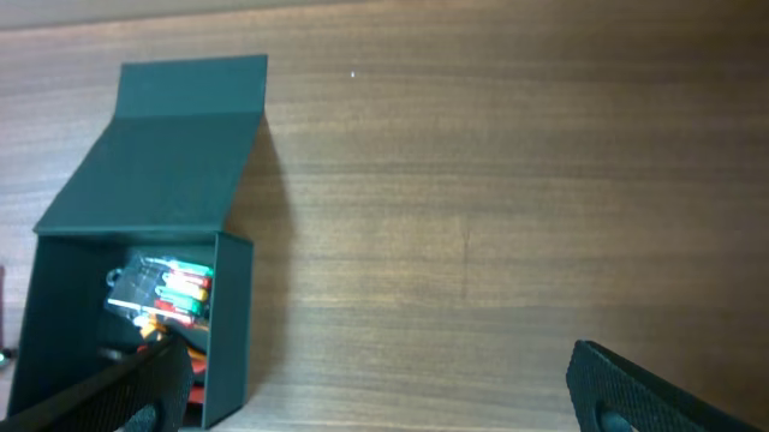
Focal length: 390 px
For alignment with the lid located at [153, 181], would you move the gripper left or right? left
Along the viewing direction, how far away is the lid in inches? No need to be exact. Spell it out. sixteen inches
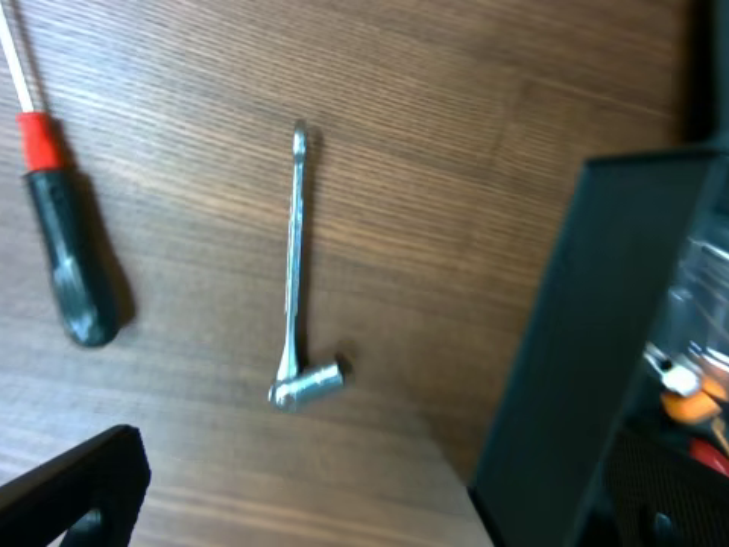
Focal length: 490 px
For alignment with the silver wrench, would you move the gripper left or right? left
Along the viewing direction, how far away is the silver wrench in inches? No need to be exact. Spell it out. nine inches
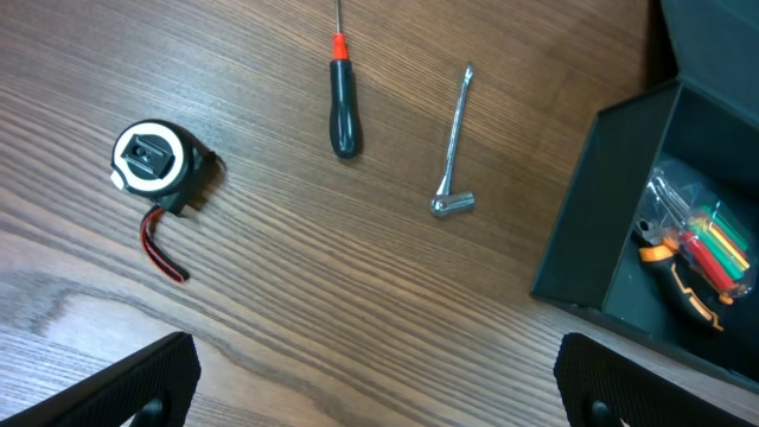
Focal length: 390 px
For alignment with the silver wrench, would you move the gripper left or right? right
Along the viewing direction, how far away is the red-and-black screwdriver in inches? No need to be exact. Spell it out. eleven inches
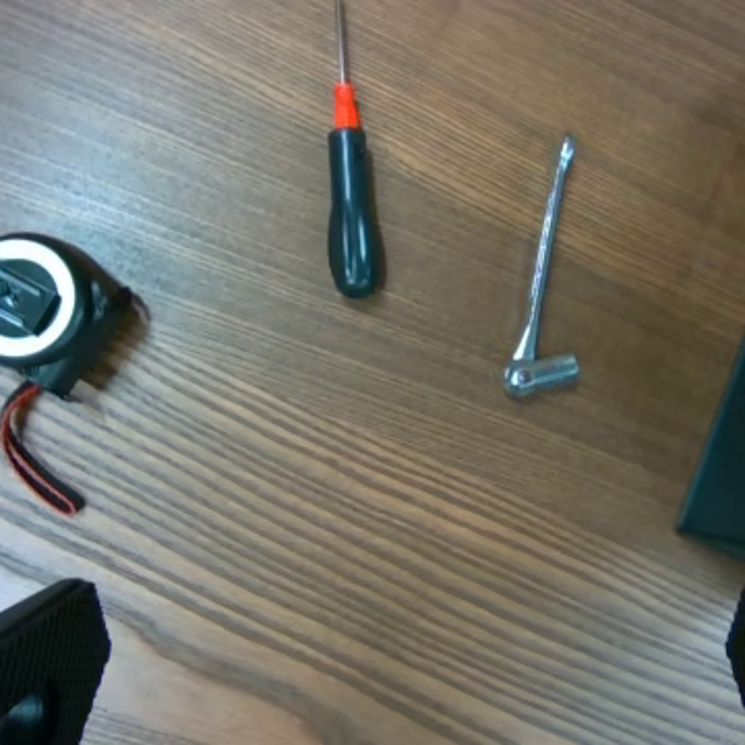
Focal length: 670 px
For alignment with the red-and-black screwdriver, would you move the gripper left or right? left
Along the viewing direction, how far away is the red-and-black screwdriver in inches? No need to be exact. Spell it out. twelve inches
